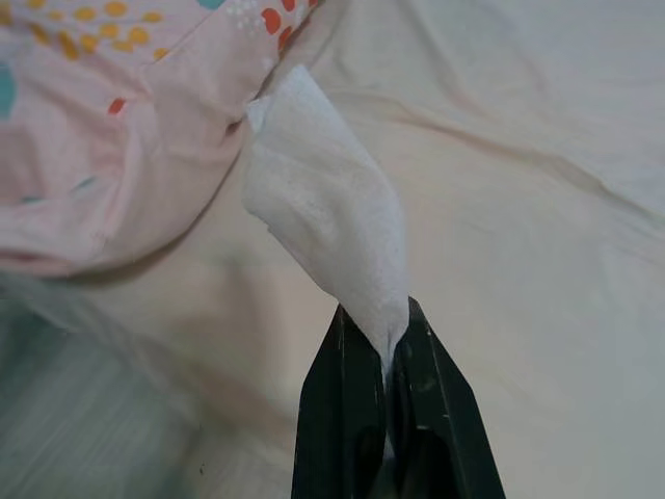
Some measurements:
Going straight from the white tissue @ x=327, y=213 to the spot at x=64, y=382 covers ninety-two centimetres.
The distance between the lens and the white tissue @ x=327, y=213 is eight centimetres.
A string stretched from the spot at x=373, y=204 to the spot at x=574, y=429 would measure thirty-three centimetres.
